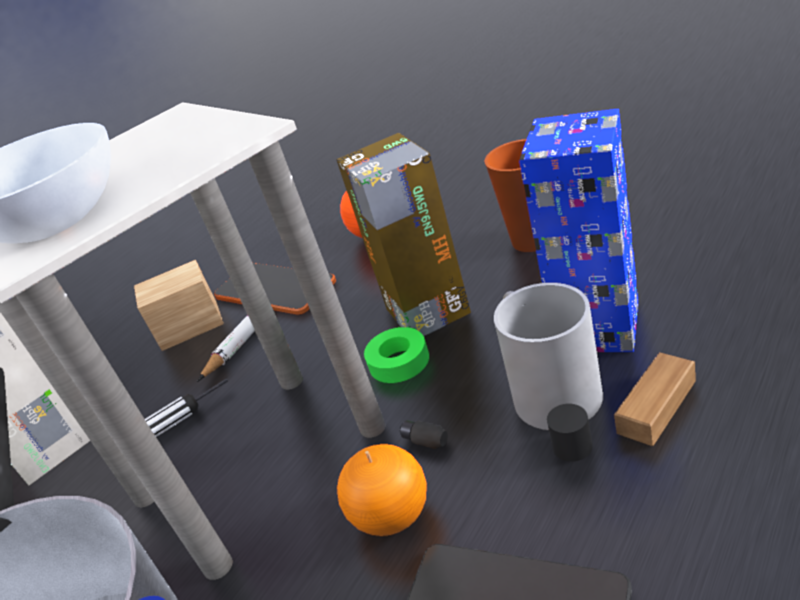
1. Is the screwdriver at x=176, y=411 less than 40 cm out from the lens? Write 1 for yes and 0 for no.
0
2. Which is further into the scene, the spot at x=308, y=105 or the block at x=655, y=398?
the spot at x=308, y=105
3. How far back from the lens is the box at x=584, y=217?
59.9 cm
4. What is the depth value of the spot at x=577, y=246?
61.7 cm
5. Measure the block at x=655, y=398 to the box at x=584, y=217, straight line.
15.3 cm
